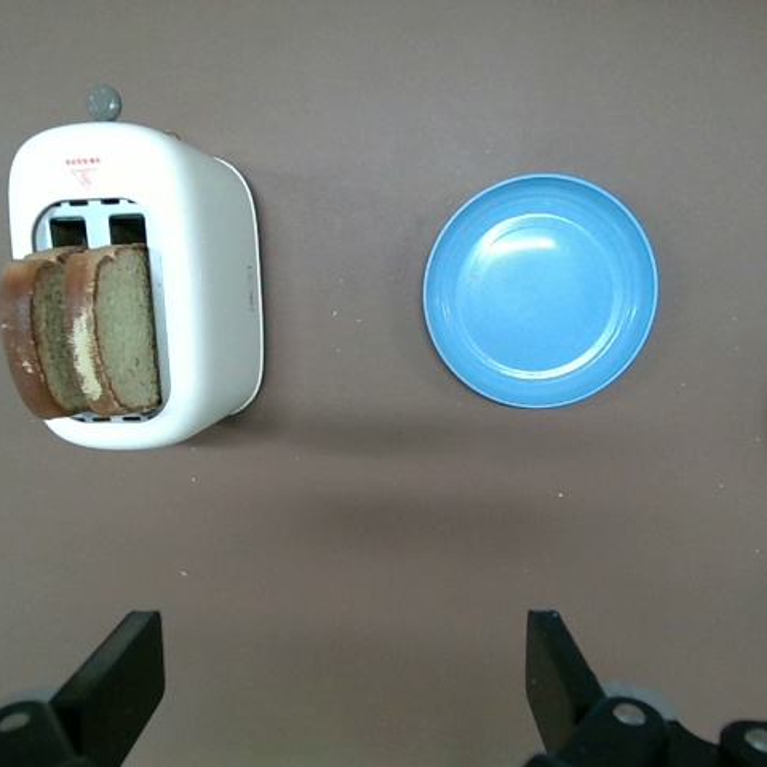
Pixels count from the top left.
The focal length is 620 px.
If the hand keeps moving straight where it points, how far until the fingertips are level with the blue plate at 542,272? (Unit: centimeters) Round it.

39

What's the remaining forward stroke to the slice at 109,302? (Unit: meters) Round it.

0.21

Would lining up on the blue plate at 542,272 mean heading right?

Yes

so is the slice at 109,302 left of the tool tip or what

Yes

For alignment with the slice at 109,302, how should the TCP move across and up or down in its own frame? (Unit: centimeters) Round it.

left by 15 / up by 10

